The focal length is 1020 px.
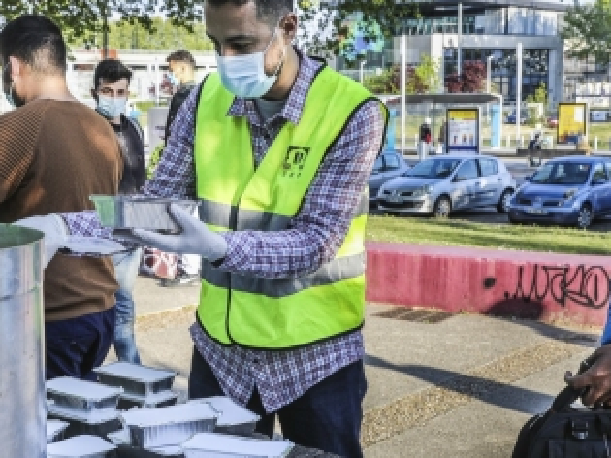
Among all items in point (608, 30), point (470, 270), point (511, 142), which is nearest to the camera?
point (470, 270)

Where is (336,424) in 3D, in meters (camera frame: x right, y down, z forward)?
(0.08, 0.52, 2.73)

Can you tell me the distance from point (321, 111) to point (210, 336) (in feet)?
2.29

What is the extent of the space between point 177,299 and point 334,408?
6.66 m

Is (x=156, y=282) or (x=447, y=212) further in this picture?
(x=447, y=212)

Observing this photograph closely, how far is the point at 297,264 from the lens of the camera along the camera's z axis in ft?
8.17

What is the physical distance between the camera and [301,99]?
2.73 metres

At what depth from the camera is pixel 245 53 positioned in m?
2.70

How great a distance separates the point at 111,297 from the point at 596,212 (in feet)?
53.7

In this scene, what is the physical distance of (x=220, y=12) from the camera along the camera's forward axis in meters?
2.70

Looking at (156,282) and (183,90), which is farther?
(156,282)

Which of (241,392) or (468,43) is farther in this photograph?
(468,43)

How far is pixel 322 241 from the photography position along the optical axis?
2530mm

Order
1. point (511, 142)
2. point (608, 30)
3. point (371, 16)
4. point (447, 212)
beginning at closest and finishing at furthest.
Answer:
point (371, 16) → point (447, 212) → point (511, 142) → point (608, 30)

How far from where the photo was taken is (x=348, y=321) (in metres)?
2.75

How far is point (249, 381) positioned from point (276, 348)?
140 millimetres

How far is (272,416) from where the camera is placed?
280 centimetres

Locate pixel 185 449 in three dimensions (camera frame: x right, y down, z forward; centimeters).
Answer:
(-23, 42, 194)

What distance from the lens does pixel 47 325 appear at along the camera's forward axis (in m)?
3.75

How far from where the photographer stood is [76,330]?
3.76 metres

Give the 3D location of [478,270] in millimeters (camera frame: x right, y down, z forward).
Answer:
(1481, 360, 8845)

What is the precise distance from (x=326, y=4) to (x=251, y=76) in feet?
46.5

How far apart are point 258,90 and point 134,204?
31.4 inches
